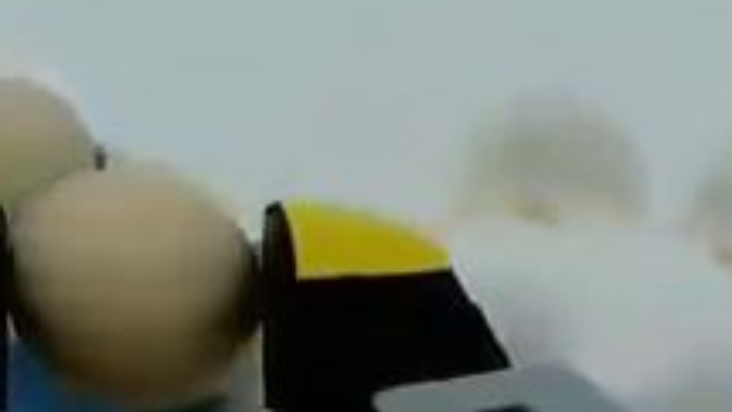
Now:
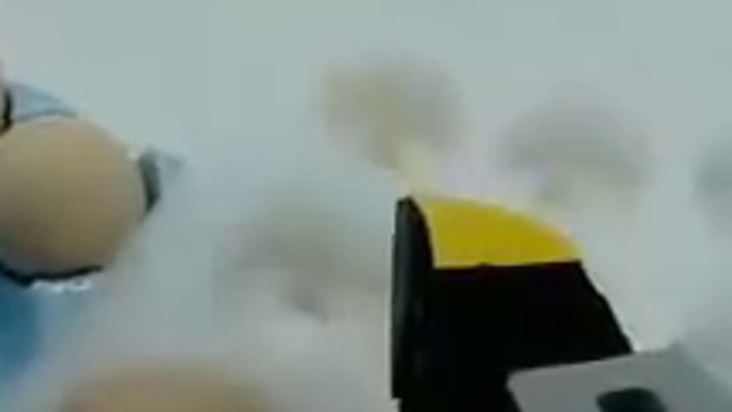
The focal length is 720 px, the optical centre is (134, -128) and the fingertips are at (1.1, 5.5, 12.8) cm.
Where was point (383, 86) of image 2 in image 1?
[536, 128]
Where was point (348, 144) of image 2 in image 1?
[500, 199]
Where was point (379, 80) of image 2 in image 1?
[531, 120]
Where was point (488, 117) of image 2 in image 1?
[662, 157]
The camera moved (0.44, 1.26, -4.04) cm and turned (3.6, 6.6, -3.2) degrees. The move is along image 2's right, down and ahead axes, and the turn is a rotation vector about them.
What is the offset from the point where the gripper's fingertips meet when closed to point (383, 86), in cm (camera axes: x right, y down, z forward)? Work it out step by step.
Same point in image 1: (536, 128)
Lens distortion: too large to triangulate
Depth by eye ≈ 18.5 cm
Right of the camera ≈ 6.9 cm
Down from the camera ≈ 5.9 cm
Offset = (right, down, depth) - fingertips = (6.9, 5.9, 18.5) - (1.1, 5.5, 12.8) = (5.8, 0.4, 5.7) cm
Would closing now pinch that exact spot? no
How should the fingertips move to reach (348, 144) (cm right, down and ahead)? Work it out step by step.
Same point in image 1: (500, 199)
Lens distortion: too large to triangulate
Depth by eye ≈ 16.7 cm
Right of the camera ≈ 5.4 cm
Down from the camera ≈ 6.9 cm
Offset = (right, down, depth) - fingertips = (5.4, 6.9, 16.7) - (1.1, 5.5, 12.8) = (4.3, 1.4, 3.9) cm
Would closing now pinch that exact spot? no
